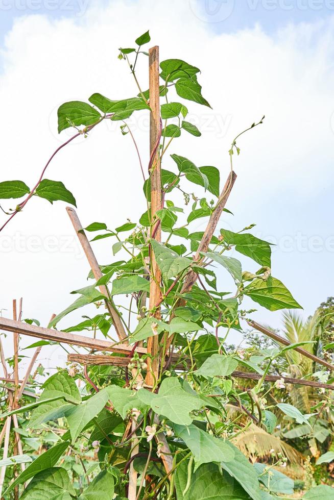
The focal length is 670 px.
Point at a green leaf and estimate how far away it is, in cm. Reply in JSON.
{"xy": [162, 327], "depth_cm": 155.9}
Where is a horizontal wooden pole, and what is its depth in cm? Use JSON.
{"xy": [108, 360], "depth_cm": 161.5}
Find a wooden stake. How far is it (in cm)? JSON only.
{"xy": [153, 206], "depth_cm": 175.4}
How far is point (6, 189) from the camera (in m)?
1.823
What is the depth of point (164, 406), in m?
1.436
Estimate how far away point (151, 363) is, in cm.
162.6
